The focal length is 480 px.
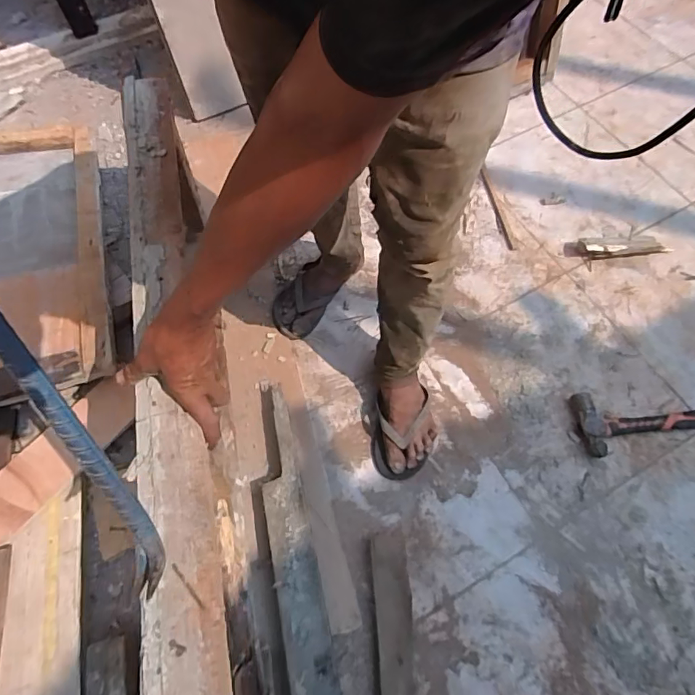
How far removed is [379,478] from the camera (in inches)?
37.78

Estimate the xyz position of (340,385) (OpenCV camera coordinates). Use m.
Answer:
(-0.017, 0.073, 1.030)

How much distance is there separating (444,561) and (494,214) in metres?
0.774

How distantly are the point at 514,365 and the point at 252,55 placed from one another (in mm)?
791

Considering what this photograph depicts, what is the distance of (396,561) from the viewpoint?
886 mm

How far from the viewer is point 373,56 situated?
22.0cm

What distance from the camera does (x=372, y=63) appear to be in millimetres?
223

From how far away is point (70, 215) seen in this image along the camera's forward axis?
1.069 metres

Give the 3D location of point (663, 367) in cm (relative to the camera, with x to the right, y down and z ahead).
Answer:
(65.5, 3.3, 104.6)

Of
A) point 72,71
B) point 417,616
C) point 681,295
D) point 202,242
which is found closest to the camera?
point 202,242

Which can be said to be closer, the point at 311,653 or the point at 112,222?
the point at 311,653

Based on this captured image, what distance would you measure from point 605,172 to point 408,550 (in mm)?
1019

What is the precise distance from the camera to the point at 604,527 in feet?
3.071

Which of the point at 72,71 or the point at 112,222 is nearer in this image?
the point at 112,222

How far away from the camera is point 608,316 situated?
3.563 feet

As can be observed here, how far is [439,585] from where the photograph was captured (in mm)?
900

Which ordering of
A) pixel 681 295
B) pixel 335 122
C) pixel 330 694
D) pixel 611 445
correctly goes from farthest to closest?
pixel 681 295
pixel 611 445
pixel 330 694
pixel 335 122

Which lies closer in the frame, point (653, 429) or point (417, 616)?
point (417, 616)

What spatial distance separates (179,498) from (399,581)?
1.692ft

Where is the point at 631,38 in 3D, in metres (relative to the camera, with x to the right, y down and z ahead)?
(0.822, -0.901, 1.334)

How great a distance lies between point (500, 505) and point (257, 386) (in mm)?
516

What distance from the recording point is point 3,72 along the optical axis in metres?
1.365

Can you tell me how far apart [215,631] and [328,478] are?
1.672ft
